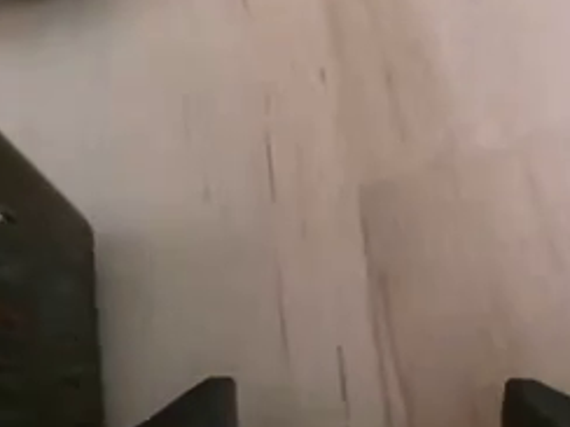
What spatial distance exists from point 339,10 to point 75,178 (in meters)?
0.057

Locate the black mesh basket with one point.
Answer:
[8, 327]

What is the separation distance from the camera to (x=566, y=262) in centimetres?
11.3

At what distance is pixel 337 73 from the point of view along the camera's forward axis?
13.1 centimetres

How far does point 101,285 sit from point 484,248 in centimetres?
6.7

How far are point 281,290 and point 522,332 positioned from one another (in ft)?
0.128

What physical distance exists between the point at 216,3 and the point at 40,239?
0.183ft

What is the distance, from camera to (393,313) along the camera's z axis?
0.119 meters

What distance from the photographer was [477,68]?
12.4 cm

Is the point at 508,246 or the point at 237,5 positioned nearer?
the point at 508,246

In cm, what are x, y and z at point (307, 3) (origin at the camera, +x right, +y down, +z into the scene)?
(0.4, -3.6, 13.6)

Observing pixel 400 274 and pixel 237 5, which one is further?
pixel 237 5

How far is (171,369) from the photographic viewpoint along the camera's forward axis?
12.9 cm

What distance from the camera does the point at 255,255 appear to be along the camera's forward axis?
129 millimetres

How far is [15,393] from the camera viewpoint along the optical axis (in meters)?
0.096

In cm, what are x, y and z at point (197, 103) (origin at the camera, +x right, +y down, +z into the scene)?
(-1.6, -1.9, 13.8)

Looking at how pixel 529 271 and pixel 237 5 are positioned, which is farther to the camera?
pixel 237 5

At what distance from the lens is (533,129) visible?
0.390 ft
